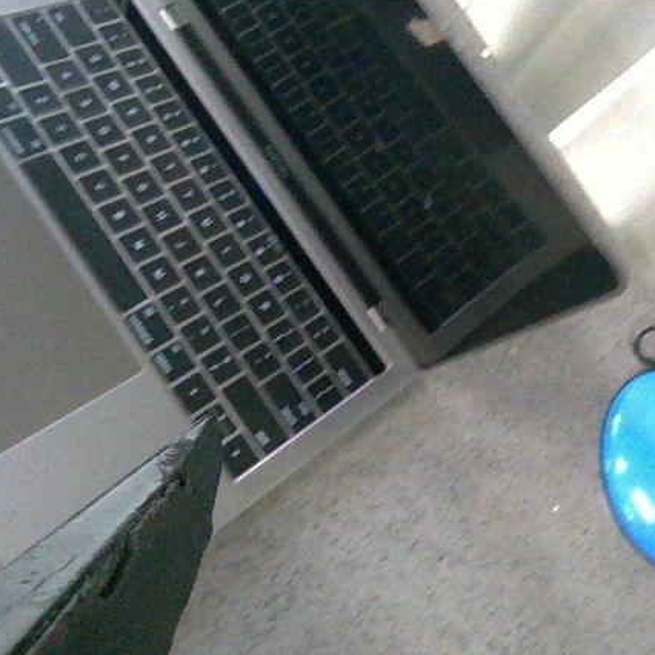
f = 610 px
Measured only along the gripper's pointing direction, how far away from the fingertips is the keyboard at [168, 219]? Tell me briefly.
Around 228 millimeters forward.
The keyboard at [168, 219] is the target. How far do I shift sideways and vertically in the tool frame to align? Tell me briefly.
Go 140 millimeters left and 58 millimeters down.
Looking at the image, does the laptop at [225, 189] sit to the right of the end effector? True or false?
False
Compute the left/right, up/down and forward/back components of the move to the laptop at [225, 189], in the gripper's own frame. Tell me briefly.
Move 115 millimeters left, 52 millimeters down and 254 millimeters forward.
